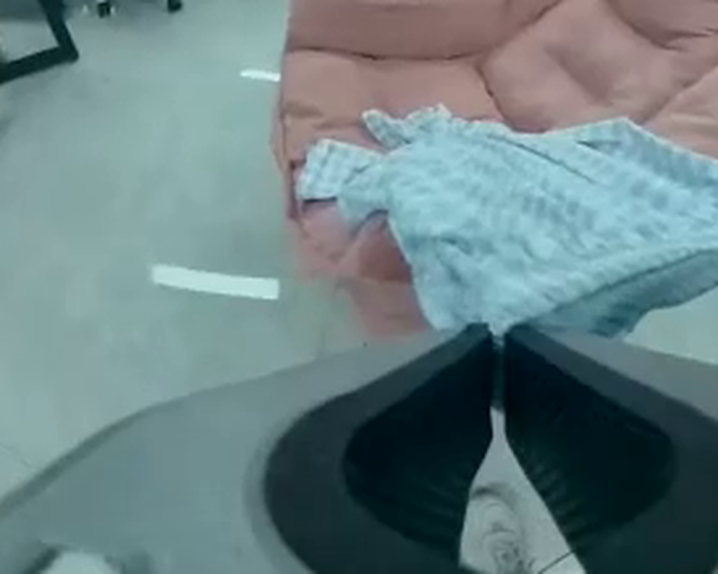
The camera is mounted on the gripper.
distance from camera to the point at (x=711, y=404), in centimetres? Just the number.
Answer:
5.8
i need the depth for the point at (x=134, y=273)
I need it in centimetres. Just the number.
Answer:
91.6
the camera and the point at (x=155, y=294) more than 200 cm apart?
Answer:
no
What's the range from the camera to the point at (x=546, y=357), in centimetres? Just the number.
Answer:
9.1
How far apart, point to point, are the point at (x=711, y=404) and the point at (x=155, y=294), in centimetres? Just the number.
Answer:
97.6
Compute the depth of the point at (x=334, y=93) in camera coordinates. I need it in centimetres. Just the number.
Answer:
58.0
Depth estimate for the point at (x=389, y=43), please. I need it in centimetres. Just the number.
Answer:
59.1
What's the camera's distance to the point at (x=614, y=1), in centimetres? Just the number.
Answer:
46.0
